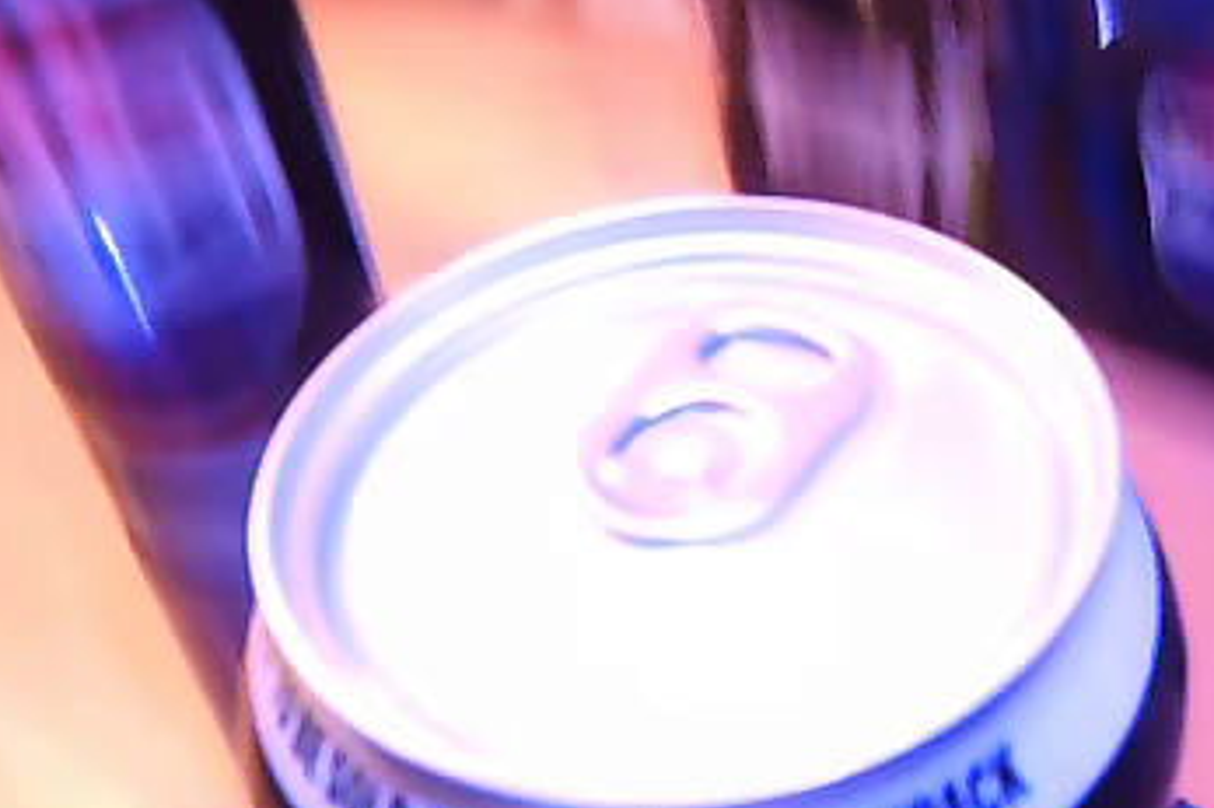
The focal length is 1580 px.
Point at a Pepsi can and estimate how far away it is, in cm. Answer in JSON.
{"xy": [715, 687], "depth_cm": 8.4}
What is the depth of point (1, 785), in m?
0.41
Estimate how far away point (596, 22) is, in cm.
68.3
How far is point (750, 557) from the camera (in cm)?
9.1
